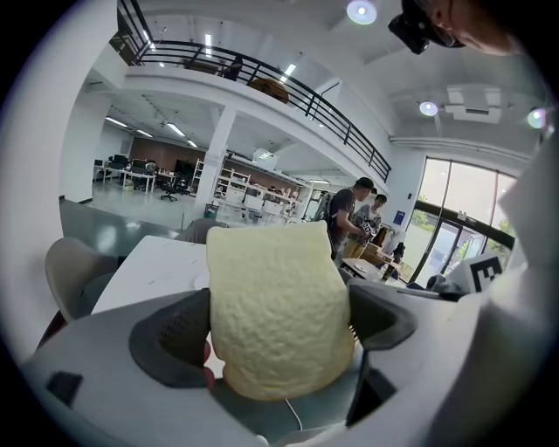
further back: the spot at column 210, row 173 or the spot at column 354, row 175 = the spot at column 354, row 175
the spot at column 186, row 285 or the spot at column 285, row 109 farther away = the spot at column 285, row 109
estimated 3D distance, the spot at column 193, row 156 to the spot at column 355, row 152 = 6.57 m
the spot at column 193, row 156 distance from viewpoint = 5.15 m
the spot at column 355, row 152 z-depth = 3.01 m
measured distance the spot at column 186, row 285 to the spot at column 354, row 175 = 3.82 m
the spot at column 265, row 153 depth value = 2.26 m
